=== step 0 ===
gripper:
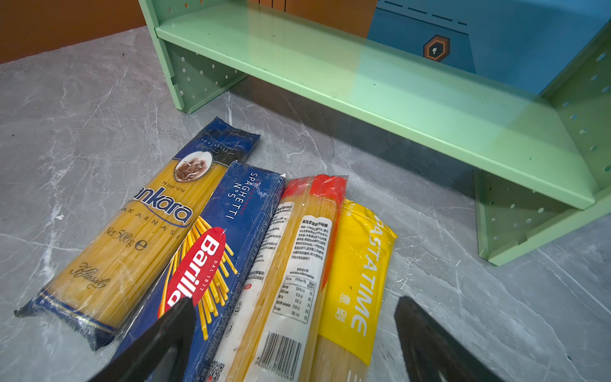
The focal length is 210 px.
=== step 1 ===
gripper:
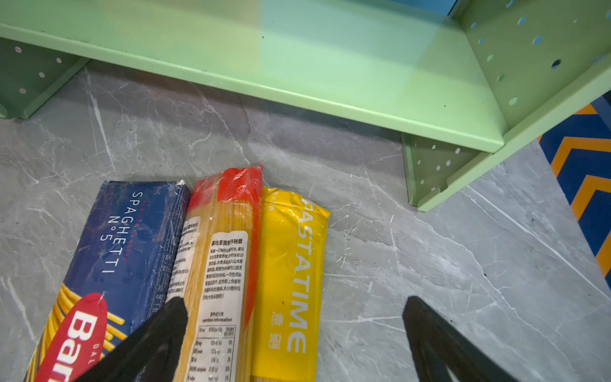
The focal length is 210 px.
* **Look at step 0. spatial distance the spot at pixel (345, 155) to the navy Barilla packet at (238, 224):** 21.7 centimetres
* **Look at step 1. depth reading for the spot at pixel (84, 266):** 16.4 centimetres
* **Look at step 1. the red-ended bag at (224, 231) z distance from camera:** 18.4 centimetres
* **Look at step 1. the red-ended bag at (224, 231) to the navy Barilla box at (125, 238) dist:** 8.0 centimetres
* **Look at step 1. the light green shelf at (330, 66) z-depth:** 17.9 centimetres
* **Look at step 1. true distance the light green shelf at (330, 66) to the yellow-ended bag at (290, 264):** 16.3 centimetres
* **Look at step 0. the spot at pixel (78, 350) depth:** 17.9 centimetres
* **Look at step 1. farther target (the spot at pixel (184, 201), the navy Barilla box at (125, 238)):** the spot at pixel (184, 201)
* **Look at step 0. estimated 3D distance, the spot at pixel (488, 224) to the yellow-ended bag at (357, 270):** 22.8 centimetres
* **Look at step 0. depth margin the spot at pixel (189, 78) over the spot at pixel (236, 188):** 10.6 centimetres
